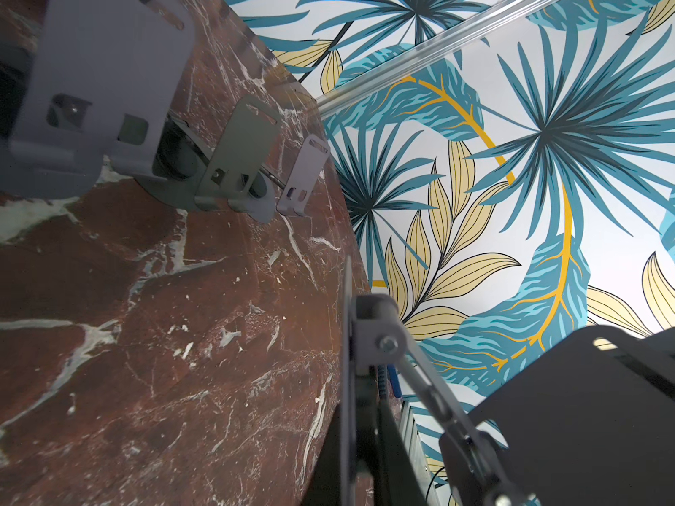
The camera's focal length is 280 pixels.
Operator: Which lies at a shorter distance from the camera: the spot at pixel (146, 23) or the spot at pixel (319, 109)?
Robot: the spot at pixel (146, 23)
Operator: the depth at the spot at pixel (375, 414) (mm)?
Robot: 82 millimeters
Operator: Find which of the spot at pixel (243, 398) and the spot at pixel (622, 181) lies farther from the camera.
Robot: the spot at pixel (622, 181)
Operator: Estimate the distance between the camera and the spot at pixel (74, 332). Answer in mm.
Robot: 158 millimeters
